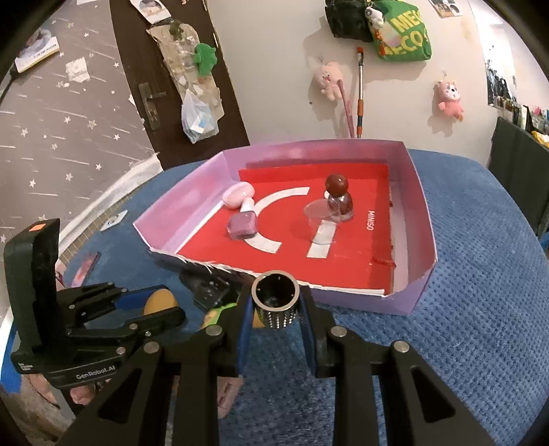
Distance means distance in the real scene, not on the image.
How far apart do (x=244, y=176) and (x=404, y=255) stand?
0.29 m

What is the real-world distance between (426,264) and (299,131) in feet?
4.66

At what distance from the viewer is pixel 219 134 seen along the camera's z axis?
1193 mm

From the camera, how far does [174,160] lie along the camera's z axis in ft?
3.02

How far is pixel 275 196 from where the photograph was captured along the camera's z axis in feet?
1.04

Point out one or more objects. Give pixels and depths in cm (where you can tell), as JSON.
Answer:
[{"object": "studded metal cup", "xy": [275, 299], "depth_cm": 13.2}, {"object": "clear cup", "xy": [317, 220]}]

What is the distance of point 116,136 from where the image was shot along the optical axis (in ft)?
1.87

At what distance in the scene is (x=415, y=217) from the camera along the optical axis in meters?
0.16

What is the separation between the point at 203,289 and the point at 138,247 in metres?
0.22

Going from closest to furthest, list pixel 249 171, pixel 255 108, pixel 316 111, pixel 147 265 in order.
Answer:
pixel 147 265, pixel 249 171, pixel 316 111, pixel 255 108

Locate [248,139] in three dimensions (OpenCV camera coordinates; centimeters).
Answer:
(-20.5, -76.5, 149.3)

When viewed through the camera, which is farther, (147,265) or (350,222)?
(147,265)

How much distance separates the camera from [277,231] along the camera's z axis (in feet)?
0.84

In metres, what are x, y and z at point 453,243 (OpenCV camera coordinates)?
(0.195, 0.006, 0.169)

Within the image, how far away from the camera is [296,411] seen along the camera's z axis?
108 millimetres

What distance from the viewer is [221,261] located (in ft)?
0.78

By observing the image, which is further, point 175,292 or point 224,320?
point 175,292

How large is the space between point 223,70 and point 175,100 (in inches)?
20.43
